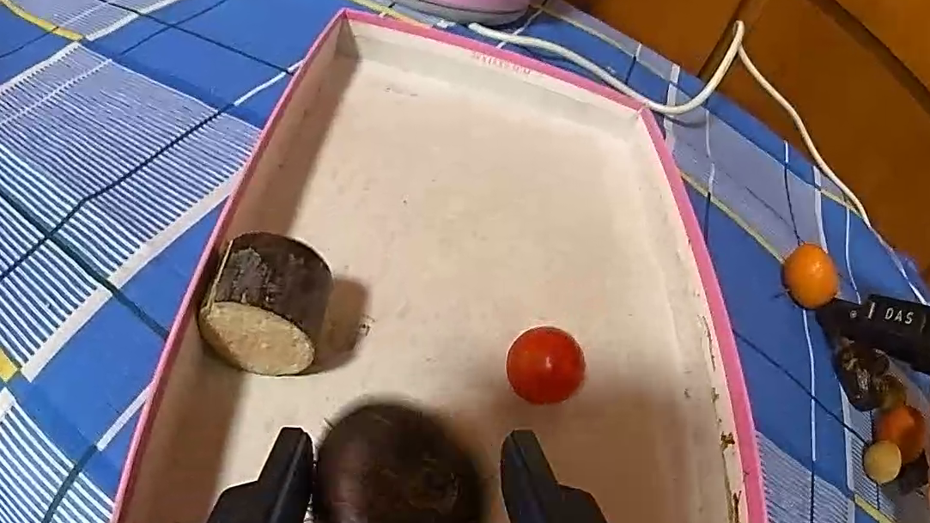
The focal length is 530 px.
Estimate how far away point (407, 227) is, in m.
0.210
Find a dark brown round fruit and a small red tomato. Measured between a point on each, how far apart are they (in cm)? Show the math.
Dark brown round fruit: at (397, 490), depth: about 10.4 cm
Small red tomato: at (545, 362), depth: about 16.0 cm
Difference across the image: about 5.0 cm
Depth difference = 16.0 - 10.4 = 5.6 cm
Straight-line distance = sqrt(difference across the image^2 + depth difference^2) = sqrt(5.0^2 + 5.6^2) = 7.5 cm
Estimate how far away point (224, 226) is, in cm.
15.5
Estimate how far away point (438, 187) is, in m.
0.229
